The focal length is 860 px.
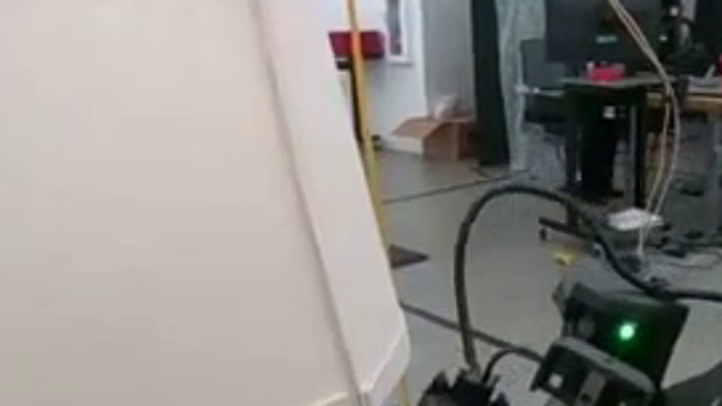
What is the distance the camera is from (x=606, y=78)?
4687 mm

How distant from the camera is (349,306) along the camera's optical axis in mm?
375

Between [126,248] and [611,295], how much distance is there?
27.8cm

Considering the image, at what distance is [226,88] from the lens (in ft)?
1.135

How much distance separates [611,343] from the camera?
46.7 centimetres

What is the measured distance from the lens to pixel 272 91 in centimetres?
35.5

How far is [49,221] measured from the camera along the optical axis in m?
0.330

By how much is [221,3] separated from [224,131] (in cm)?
4.8

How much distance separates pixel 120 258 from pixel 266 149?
0.069m

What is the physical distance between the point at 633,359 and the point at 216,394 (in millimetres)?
243

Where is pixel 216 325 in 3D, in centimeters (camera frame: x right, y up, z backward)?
(-5.5, -4.8, -34.3)

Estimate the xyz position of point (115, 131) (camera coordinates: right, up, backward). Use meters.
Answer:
(-0.086, 0.025, -0.331)

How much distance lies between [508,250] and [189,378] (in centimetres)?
443.7

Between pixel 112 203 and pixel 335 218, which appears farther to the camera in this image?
pixel 335 218

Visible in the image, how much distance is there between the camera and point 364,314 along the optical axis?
388 millimetres

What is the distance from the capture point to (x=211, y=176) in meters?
0.343

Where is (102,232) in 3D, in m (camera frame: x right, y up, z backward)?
(-0.092, -0.012, -0.332)

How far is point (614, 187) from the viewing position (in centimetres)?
498.5

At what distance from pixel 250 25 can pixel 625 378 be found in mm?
235
